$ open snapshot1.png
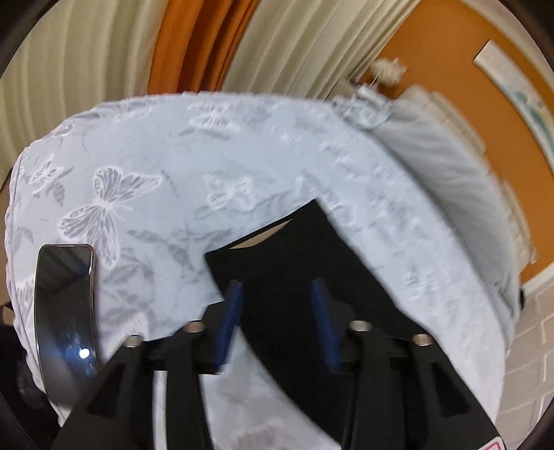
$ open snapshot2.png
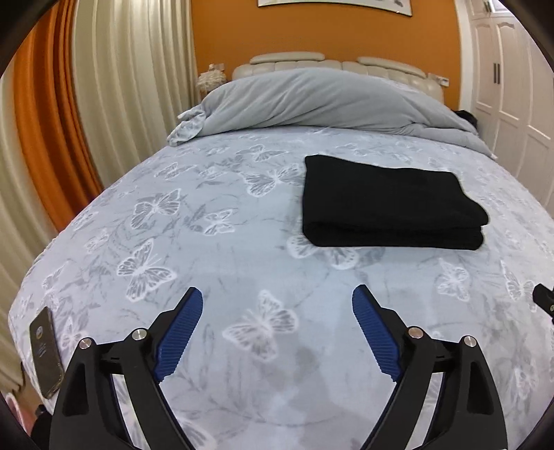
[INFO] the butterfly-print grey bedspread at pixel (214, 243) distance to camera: 29.9 cm
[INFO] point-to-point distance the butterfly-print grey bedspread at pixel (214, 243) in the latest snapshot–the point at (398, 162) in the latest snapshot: 52.2 cm
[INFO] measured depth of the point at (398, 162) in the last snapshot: 50.9 cm
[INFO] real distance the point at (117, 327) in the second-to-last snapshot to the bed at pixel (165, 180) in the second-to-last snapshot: 17.6 cm
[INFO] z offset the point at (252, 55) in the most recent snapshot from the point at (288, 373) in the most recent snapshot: 131.5 cm
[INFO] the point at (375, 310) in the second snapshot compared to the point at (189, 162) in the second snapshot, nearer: the point at (375, 310) in the second snapshot
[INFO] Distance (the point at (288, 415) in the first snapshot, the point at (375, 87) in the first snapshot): 218.5 cm
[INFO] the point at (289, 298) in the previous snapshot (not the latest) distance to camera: 21.4 cm
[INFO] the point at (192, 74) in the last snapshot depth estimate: 162.1 cm
